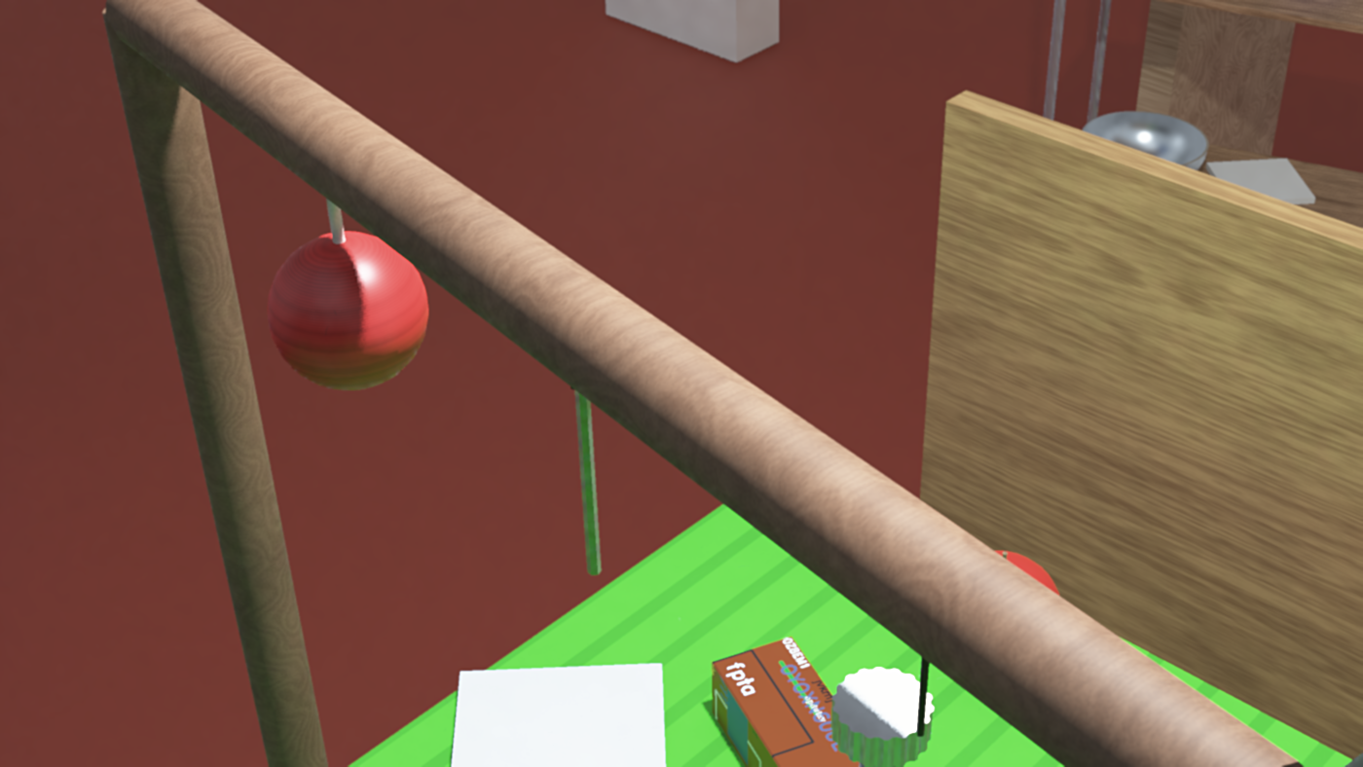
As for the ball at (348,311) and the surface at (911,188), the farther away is the surface at (911,188).
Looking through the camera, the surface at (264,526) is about 0.636 metres away.
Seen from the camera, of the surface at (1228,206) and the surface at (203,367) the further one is the surface at (1228,206).
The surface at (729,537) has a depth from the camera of 1.034 metres.
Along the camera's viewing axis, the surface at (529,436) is 2.409 metres out.
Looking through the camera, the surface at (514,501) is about 2.295 metres away.
